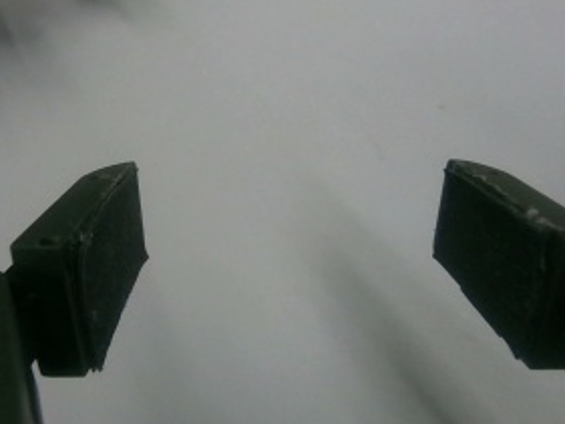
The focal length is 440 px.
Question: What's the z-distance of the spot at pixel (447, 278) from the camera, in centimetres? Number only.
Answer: 14.6

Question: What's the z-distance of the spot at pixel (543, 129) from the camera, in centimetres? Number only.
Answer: 16.7

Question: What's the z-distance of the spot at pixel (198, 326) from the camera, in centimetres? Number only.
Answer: 16.0

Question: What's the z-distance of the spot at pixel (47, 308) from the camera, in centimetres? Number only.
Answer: 7.0

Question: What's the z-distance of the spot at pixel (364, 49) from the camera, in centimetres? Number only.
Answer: 21.6

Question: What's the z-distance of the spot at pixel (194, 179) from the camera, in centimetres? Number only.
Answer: 20.0

